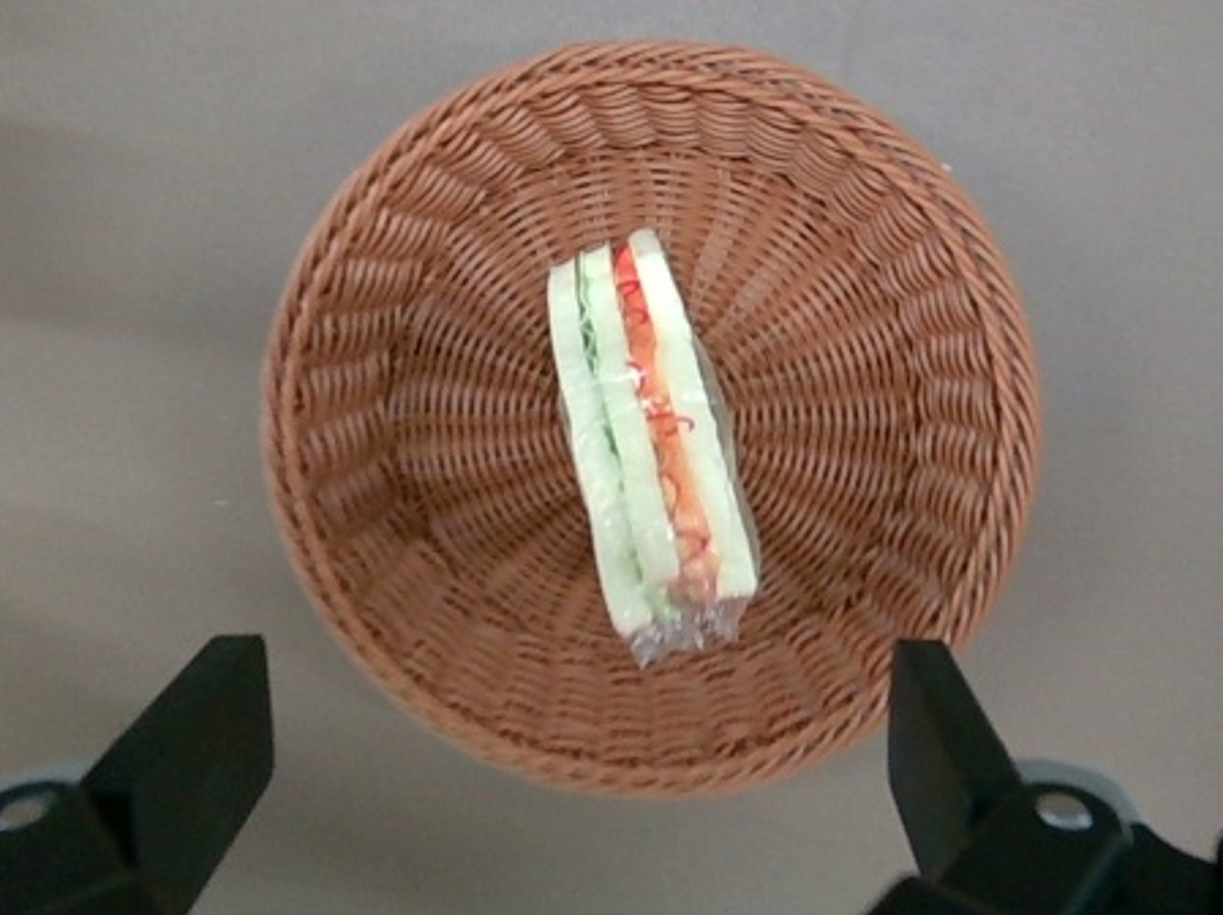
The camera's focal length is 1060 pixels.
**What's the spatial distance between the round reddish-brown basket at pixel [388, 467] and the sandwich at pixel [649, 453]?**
My estimate is 14.4 cm.

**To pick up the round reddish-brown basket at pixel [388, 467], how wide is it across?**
That'd be about 29.0 cm.

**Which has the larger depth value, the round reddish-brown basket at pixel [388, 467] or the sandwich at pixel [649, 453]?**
The round reddish-brown basket.

